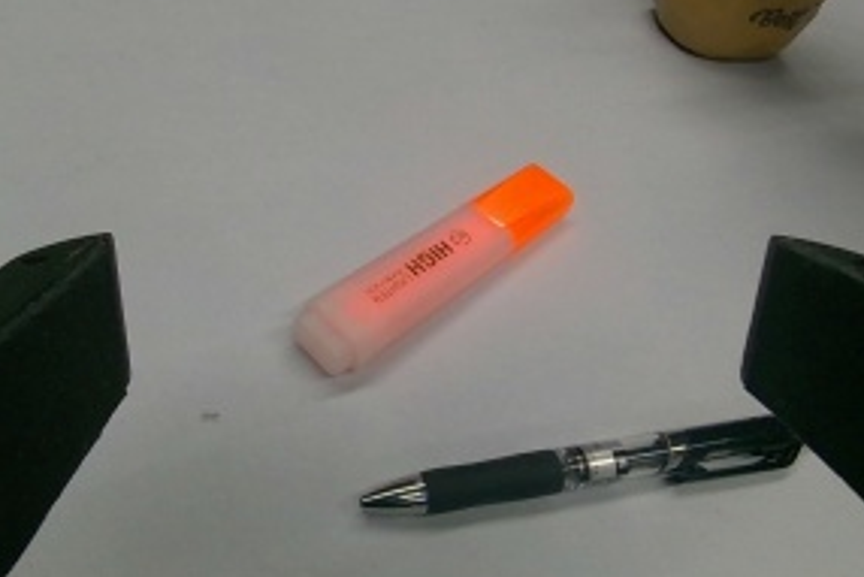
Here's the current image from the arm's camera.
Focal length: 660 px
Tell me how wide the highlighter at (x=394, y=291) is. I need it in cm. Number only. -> 2.3
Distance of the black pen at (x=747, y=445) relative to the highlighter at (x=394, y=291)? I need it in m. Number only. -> 0.116
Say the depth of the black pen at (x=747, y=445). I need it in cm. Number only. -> 19.5
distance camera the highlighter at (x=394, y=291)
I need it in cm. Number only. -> 19.7
